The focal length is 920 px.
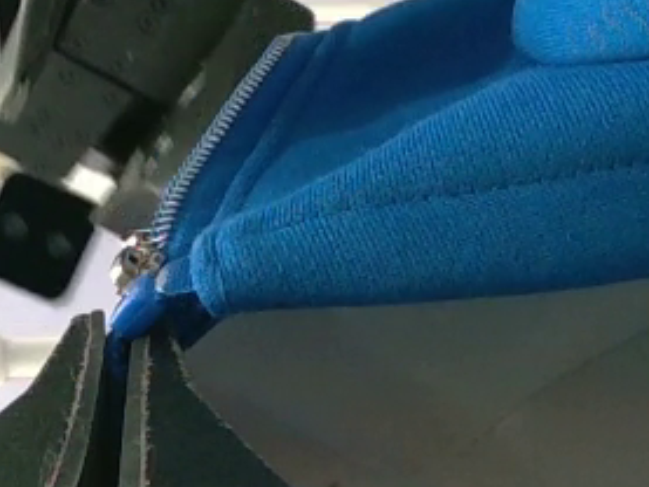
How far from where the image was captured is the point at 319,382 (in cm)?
16.5

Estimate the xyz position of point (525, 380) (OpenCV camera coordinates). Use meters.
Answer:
(0.037, 0.026, 0.181)

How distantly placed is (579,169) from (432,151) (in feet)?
0.077

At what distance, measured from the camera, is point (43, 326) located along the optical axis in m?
0.825

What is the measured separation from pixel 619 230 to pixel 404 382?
46 millimetres

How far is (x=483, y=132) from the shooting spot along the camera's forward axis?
0.152m

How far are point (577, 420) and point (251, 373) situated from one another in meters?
0.063

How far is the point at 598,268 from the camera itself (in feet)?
0.503

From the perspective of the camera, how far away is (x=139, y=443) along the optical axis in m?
0.092

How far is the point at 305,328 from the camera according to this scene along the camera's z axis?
0.163 m

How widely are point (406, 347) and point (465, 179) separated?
0.037 m

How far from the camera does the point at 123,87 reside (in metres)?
0.262

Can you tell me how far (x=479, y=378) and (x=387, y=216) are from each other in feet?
0.153

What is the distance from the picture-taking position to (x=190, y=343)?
5.77 inches

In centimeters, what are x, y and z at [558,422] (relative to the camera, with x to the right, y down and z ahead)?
(4.3, 3.3, 18.0)

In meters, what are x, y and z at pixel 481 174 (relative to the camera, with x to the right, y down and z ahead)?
(0.024, -0.011, 0.150)

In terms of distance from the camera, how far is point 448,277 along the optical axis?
150 mm
